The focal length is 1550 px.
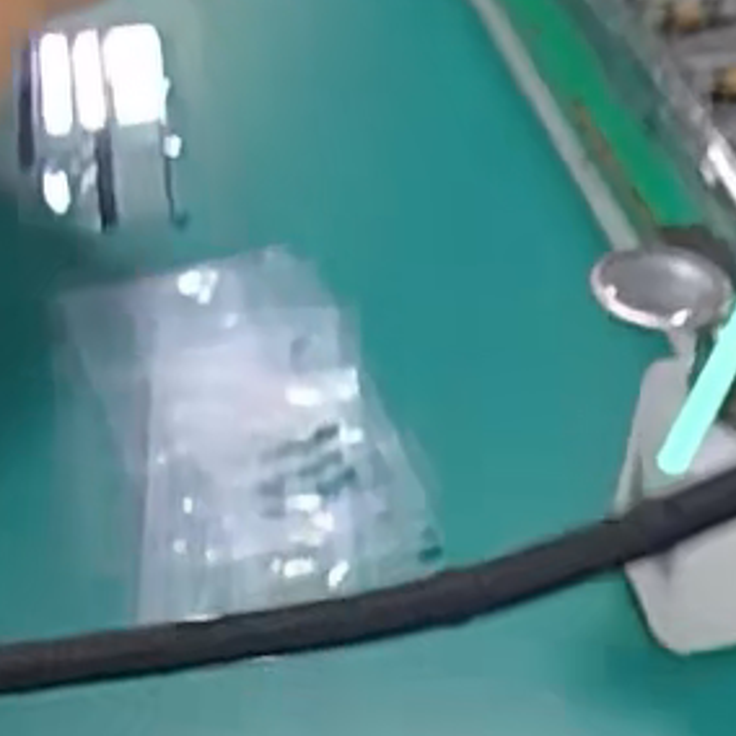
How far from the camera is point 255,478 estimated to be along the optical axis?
19.77 inches

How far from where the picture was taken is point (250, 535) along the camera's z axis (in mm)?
487

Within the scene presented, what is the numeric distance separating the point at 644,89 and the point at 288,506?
0.824 feet

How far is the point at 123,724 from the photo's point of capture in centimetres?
45.7

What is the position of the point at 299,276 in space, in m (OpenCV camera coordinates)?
(-0.025, -0.034, 0.570)

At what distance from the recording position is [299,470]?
50.4 centimetres

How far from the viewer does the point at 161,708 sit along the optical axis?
45.8cm

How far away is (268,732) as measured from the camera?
45.1 centimetres

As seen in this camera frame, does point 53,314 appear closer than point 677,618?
No

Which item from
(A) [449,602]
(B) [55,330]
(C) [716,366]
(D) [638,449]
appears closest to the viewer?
(A) [449,602]

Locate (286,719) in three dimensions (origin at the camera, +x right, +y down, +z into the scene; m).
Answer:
(-0.024, 0.104, 0.452)

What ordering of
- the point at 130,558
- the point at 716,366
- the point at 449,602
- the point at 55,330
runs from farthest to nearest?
the point at 55,330
the point at 130,558
the point at 716,366
the point at 449,602

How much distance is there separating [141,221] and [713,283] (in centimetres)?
26.5

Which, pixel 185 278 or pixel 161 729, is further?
pixel 185 278

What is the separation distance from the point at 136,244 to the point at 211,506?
0.15 m

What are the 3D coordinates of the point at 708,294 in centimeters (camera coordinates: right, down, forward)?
(9.1, -1.9, 42.3)

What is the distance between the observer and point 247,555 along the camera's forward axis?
0.48 metres

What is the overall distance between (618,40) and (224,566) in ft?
1.05

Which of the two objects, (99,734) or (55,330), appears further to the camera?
(55,330)

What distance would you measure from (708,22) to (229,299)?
247 mm

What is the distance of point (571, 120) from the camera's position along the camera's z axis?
0.66 meters

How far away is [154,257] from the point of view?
59.9cm

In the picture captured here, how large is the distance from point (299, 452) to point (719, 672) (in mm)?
150
